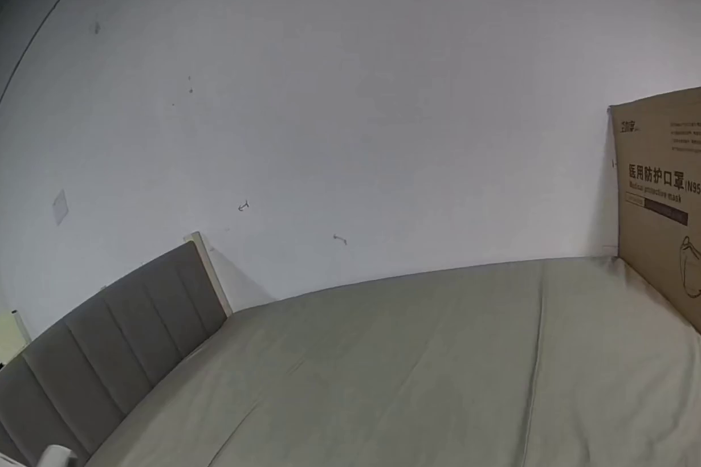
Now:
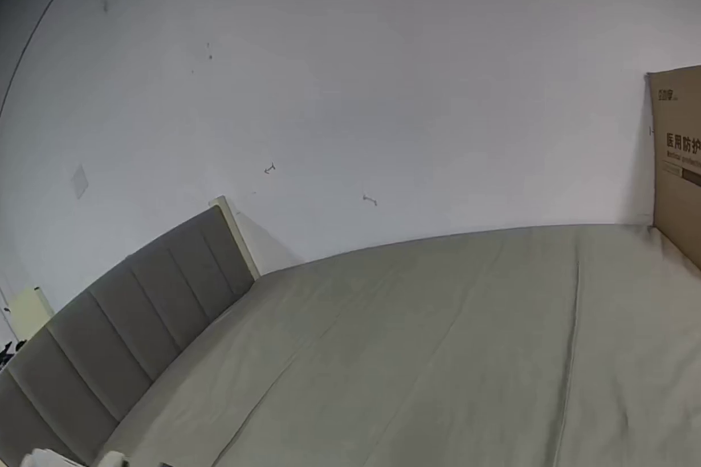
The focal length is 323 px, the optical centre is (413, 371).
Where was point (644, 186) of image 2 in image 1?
[608, 218]
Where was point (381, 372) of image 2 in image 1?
[347, 411]
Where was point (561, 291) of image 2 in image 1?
[524, 327]
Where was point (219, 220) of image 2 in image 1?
[193, 256]
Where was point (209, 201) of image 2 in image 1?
[184, 237]
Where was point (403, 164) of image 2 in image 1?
[372, 204]
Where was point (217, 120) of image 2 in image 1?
[196, 154]
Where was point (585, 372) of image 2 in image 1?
[546, 405]
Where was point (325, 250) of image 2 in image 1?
[296, 288]
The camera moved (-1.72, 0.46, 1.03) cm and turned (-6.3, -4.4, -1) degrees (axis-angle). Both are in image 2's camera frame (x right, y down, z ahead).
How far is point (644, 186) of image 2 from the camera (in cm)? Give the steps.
Same point in image 1: (608, 218)
Lens distortion: too large to triangulate
Estimated depth: about 72.3 cm
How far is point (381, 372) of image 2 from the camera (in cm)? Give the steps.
Same point in image 1: (347, 411)
Lens distortion: small
Corrected for the turn = (347, 411) rotated by (6.3, 4.4, 1) degrees = (373, 374)
Parallax in x = 373 - 381 = -8 px, too small to triangulate
Estimated depth: about 52.0 cm
